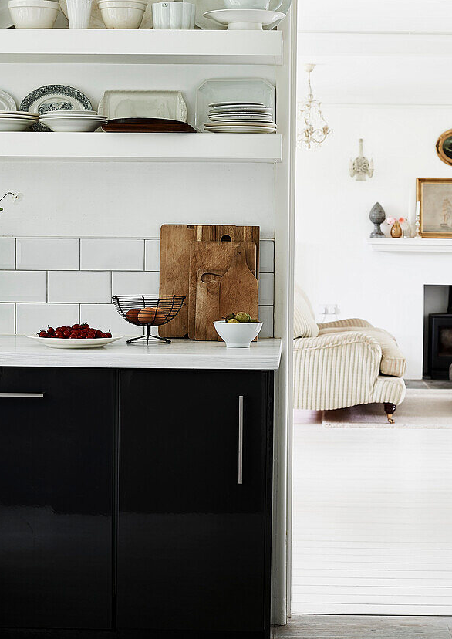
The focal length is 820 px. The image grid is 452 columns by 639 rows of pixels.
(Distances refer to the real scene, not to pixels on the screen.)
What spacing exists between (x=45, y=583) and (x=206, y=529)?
0.50m

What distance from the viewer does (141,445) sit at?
2353 millimetres

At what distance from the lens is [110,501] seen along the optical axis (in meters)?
2.36

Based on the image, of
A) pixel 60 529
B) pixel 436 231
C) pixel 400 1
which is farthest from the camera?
pixel 436 231

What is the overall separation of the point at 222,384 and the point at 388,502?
8.05 feet

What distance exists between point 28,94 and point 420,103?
648 cm

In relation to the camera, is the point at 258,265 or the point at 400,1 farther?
the point at 400,1

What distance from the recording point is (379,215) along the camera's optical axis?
335 inches

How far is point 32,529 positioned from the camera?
2368 millimetres

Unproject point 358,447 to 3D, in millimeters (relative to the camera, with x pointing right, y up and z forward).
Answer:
(922, -889, 5744)

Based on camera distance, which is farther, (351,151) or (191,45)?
(351,151)

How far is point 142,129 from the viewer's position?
256cm

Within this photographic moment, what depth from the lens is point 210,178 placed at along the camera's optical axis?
2847mm

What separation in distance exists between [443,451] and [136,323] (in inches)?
142

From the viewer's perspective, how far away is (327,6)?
17.5 ft

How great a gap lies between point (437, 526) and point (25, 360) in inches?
100

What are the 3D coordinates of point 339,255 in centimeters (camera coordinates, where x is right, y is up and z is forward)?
(121, 69, 873)

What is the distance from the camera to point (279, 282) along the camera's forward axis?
9.41 ft

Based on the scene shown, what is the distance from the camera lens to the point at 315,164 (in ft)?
28.5

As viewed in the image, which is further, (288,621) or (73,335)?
(288,621)

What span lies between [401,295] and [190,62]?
630 centimetres

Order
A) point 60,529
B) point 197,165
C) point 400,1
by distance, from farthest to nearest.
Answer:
point 400,1 > point 197,165 > point 60,529

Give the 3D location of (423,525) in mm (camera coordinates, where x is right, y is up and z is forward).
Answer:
(979, -1017, 4095)
